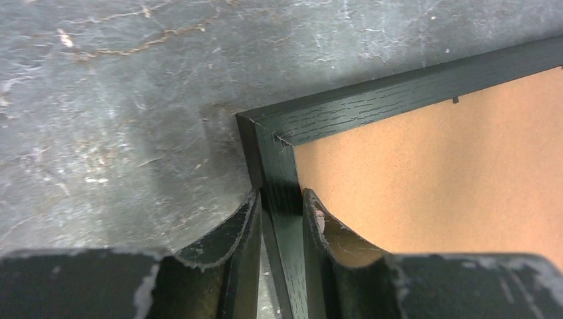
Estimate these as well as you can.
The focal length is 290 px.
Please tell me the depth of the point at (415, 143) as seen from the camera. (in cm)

18.9 cm

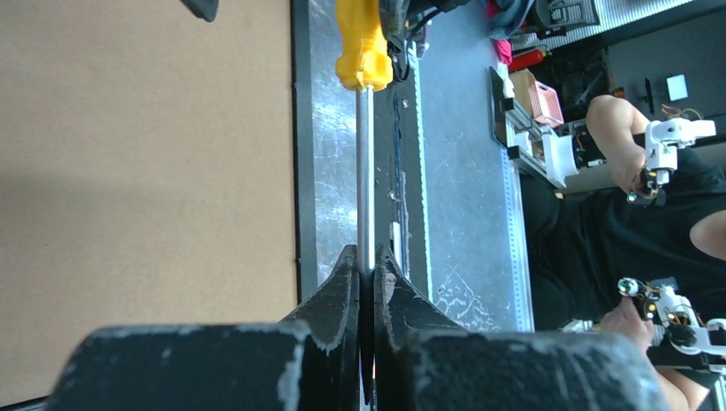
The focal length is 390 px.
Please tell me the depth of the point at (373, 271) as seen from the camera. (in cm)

11.2 cm

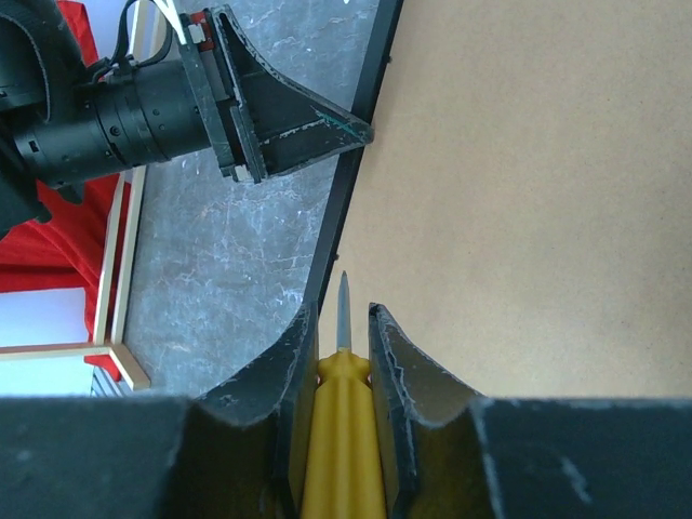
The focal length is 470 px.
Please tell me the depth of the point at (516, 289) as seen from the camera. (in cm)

24.0 cm

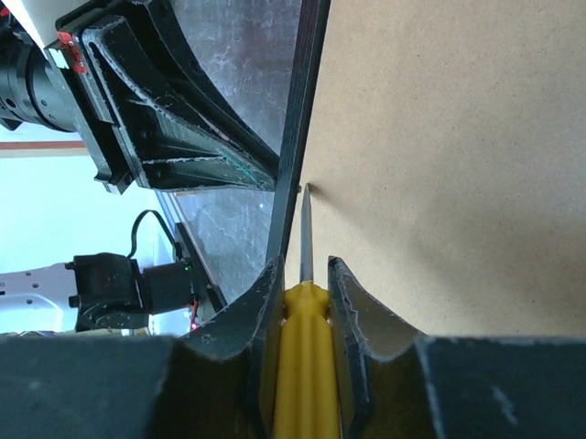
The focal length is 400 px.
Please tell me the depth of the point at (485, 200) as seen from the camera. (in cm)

12.3 cm

